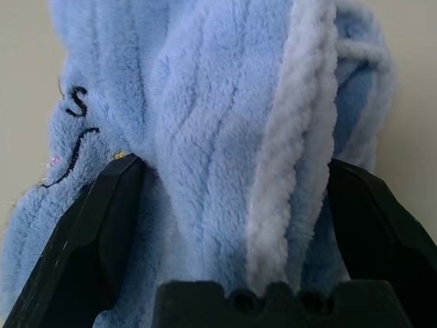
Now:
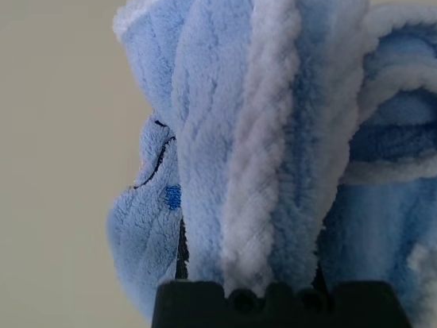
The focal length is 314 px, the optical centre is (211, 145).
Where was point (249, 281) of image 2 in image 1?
moved
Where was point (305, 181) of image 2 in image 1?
moved
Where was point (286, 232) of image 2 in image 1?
moved
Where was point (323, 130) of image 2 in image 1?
moved
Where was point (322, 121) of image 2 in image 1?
moved
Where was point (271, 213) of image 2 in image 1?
moved
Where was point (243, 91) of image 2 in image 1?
moved
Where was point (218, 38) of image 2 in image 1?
moved
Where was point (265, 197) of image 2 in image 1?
moved
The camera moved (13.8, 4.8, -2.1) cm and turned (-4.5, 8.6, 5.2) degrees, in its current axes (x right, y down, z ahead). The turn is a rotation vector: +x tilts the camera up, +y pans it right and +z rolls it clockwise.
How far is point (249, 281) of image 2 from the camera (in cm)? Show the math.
Match in image 1: it moved, so can't triangulate
Depth ≈ 7.0 cm
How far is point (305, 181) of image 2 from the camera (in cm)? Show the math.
Match in image 1: it moved, so can't triangulate
Depth ≈ 7.2 cm
